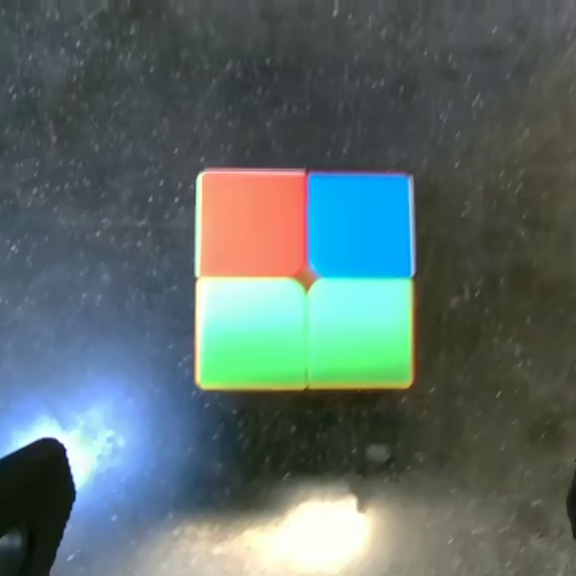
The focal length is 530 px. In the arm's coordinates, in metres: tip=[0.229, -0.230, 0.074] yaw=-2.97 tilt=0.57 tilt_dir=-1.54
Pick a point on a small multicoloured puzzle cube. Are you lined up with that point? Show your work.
Small multicoloured puzzle cube: pixel (307, 278)
Spot straight below the gripper: (304, 403)
Gap right in the picture: about -0.003 m
Gap up in the picture: about 0.035 m
Picture right, in the arm's axes = (cos(yaw), sin(yaw)) = (cos(-2.97), sin(-2.97)) = (-0.985, -0.171)
Picture up, in the arm's axes = (-sin(yaw), cos(yaw)) = (0.171, -0.985)
Move = gap right * picture right + gap up * picture up = -0.003 * (-0.985, -0.171) + 0.035 * (0.171, -0.985) = (0.009, -0.034) m
Goal = tip + move = (0.229, -0.230) + (0.009, -0.034) = (0.238, -0.264) m
Length of the move = sqrt(0.009^2 + (-0.034)^2) = 0.035 m
Lined up (within 0.02 m)? 0.035 >= 0.02, so no
